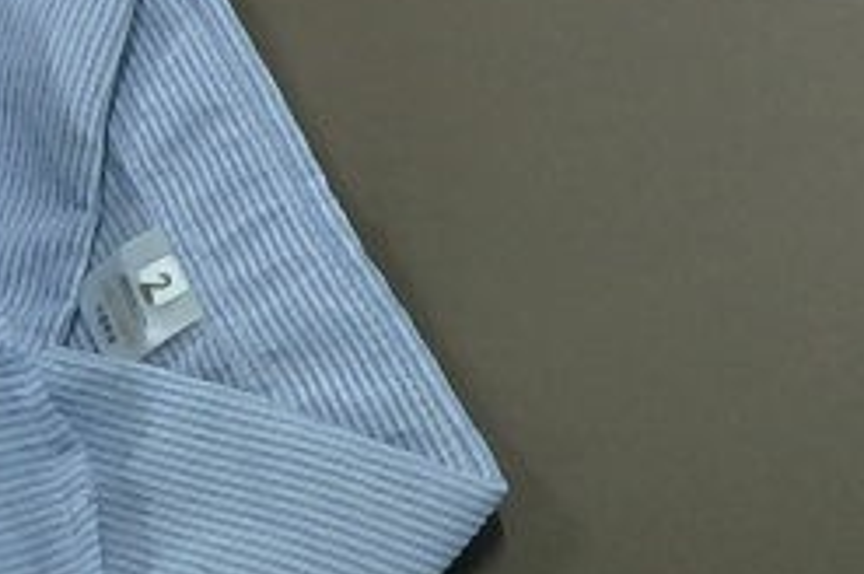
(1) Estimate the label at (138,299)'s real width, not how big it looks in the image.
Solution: 1.0 inches
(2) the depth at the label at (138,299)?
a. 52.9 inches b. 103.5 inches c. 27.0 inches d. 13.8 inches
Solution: d
